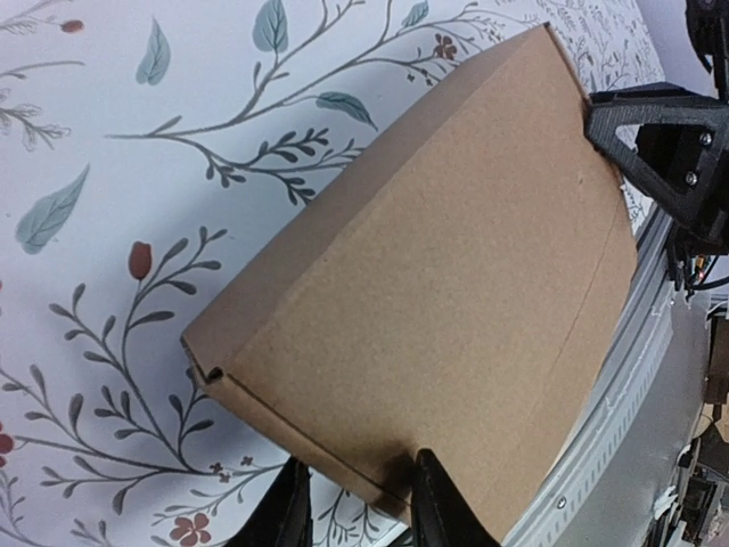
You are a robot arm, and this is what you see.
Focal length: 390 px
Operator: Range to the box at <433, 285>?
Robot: Maybe 9.8 centimetres.
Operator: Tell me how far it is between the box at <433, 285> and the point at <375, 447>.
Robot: About 4.3 centimetres.
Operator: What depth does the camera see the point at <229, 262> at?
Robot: 11.9 centimetres from the camera.
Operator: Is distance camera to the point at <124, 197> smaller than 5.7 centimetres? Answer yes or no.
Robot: No
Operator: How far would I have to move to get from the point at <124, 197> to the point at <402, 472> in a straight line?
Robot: Somewhere around 11.2 centimetres.
